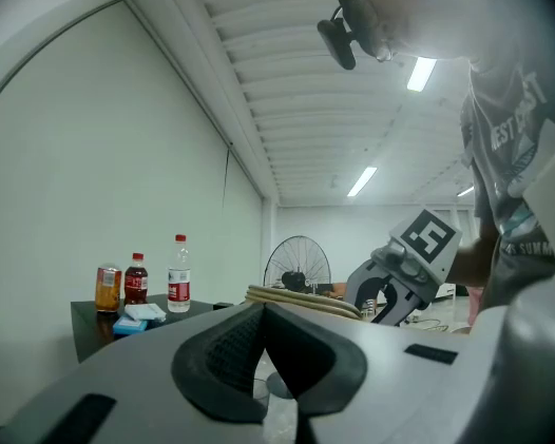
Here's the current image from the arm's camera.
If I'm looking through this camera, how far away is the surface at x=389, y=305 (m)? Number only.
0.179
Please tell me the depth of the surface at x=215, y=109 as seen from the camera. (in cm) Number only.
136.0
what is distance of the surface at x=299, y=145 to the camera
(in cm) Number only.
235.5
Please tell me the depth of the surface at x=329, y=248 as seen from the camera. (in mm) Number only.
3924
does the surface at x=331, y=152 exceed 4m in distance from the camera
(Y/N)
N
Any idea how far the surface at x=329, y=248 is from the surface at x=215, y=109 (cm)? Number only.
369.6
